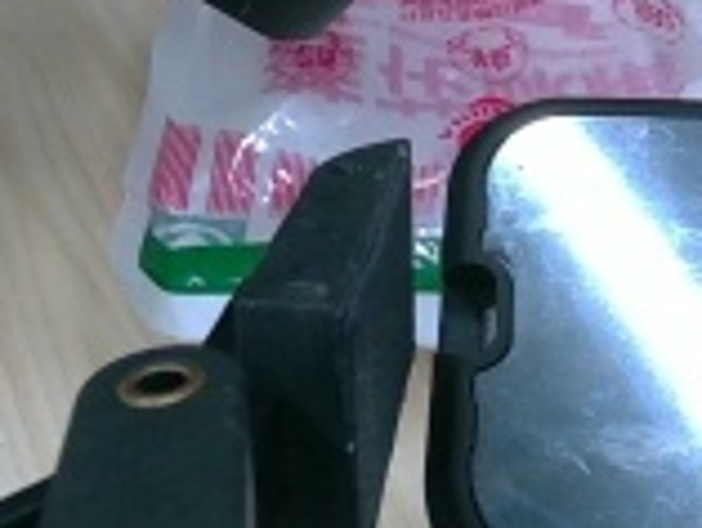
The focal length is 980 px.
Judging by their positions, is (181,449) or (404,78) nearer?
(181,449)

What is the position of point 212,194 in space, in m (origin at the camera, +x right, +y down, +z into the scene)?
(-0.028, -0.015, 0.210)

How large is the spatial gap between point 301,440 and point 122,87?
0.215 m

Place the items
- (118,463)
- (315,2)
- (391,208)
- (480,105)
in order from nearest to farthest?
(118,463), (391,208), (315,2), (480,105)

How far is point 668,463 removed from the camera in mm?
114

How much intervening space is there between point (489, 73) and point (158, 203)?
0.264ft

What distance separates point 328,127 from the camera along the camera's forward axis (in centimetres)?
22.2

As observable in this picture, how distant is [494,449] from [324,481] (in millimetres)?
46

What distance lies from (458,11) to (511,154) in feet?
0.381

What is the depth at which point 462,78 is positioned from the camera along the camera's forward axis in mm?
227

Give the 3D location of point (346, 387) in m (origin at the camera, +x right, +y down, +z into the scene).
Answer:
(0.000, 0.009, 0.074)

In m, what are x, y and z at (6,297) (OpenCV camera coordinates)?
(-0.077, 0.007, 0.242)

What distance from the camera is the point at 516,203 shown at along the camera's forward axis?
0.133 metres

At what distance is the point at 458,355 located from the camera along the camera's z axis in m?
0.126

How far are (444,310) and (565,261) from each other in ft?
0.057

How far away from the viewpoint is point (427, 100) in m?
0.225

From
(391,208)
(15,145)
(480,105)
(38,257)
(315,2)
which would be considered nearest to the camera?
(391,208)

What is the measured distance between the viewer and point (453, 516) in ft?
0.382

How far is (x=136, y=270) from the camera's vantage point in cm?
21.2

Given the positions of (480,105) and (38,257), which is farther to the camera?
(38,257)

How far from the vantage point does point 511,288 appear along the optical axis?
12.8 cm

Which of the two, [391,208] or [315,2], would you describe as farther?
[315,2]

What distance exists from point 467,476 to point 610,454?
0.017 meters
